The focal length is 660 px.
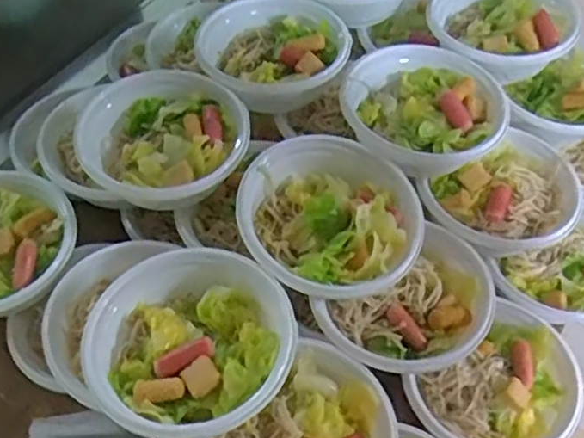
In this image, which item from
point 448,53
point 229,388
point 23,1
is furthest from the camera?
point 23,1

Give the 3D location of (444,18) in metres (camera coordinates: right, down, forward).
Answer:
(0.177, -0.233, 0.779)

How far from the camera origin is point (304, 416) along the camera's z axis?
550 mm

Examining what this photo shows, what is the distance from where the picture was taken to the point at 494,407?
0.630 metres

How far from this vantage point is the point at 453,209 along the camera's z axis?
0.694m

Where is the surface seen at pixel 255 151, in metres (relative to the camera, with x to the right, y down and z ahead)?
(-0.041, -0.075, 0.726)

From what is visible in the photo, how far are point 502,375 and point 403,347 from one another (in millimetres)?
112

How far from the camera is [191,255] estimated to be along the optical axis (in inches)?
22.39

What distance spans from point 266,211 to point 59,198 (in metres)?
0.217

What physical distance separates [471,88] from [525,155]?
0.100 m

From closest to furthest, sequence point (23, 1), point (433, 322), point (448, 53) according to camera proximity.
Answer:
1. point (433, 322)
2. point (448, 53)
3. point (23, 1)

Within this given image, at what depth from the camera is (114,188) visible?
61.1cm

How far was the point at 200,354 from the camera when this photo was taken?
519 millimetres

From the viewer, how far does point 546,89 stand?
2.629 feet

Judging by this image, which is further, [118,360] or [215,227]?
[215,227]

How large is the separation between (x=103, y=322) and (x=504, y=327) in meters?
0.402

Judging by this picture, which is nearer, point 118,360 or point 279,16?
point 118,360

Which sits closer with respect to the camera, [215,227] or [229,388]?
[229,388]

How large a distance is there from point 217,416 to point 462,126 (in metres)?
0.378

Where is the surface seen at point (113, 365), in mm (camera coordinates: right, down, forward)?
(-146, 120, 533)

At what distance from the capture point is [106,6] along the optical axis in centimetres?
104.8

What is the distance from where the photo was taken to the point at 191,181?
607mm

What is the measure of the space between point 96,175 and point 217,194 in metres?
0.136
